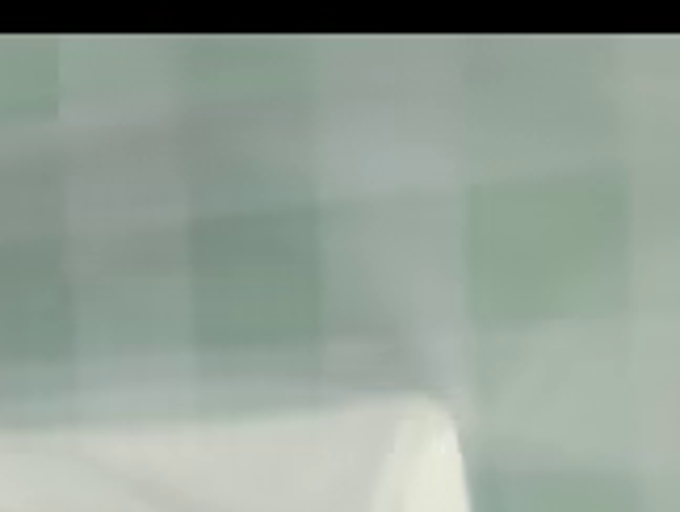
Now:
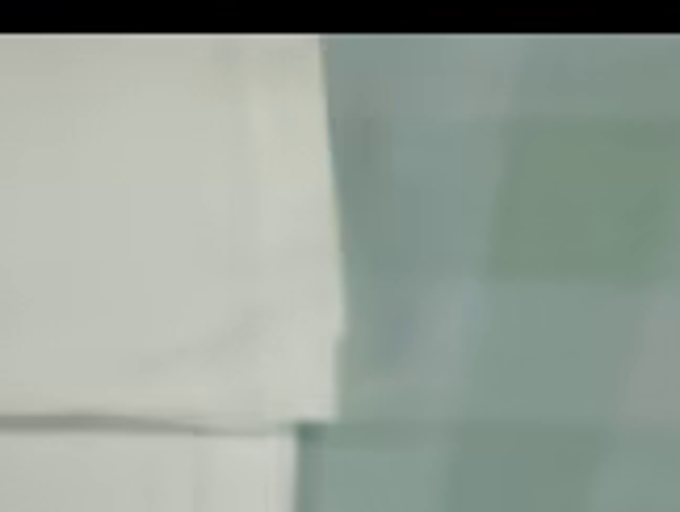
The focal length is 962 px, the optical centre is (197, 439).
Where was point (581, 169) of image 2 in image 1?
out of view
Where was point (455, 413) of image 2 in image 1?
out of view
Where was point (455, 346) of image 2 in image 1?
out of view
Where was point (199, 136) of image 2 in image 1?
[544, 483]
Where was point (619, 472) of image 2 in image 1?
out of view
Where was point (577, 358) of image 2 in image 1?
out of view
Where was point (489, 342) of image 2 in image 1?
out of view
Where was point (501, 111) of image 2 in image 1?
out of view
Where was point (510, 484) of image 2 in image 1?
out of view
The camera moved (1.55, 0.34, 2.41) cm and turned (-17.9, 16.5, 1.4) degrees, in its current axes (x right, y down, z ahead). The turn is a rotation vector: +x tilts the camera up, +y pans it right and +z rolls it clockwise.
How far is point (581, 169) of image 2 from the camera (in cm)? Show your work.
Match in image 1: out of view, so can't triangulate
Depth ≈ 23.4 cm
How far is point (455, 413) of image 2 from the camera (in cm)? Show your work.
Match in image 1: out of view, so can't triangulate
Depth ≈ 26.2 cm
